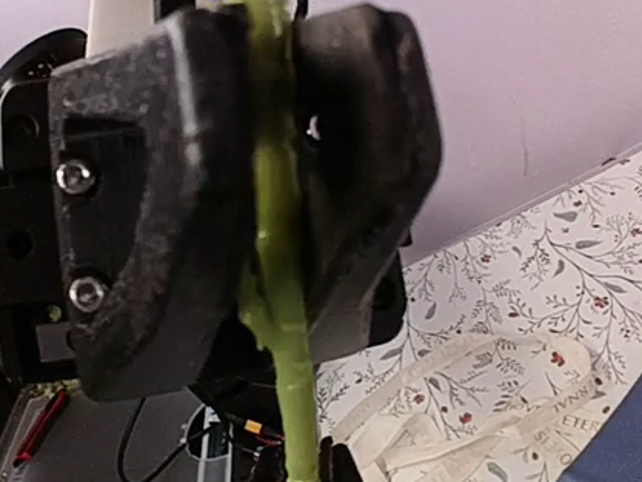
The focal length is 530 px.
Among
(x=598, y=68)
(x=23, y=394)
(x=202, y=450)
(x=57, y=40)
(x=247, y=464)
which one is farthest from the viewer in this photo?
(x=23, y=394)

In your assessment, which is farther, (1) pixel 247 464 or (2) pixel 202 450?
(2) pixel 202 450

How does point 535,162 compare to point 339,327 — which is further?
point 535,162

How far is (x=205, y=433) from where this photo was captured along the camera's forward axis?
583 mm

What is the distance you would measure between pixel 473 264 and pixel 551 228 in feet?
0.345

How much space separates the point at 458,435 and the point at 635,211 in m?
0.329

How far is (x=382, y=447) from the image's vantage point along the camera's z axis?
471mm

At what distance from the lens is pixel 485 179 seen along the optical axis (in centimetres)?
69.7

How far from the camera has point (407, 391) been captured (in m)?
0.511

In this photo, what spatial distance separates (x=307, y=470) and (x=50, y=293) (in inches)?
2.52

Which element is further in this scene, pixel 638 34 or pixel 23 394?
pixel 23 394

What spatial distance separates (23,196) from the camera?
9.7 centimetres

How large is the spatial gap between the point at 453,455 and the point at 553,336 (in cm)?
15.2

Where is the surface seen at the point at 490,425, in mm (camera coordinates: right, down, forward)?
(151, 166, 434)

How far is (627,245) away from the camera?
19.99 inches

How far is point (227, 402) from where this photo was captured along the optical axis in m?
0.524

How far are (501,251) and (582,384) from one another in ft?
0.720

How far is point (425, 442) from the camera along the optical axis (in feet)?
1.490

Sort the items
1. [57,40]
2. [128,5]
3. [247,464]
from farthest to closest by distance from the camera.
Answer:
[247,464]
[57,40]
[128,5]

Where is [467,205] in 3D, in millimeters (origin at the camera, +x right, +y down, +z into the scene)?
(205, -48, 716)

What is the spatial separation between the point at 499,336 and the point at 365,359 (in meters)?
0.150

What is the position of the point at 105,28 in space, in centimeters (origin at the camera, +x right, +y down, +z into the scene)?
(-5.1, -5.0, 11.1)

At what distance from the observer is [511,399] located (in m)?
0.446
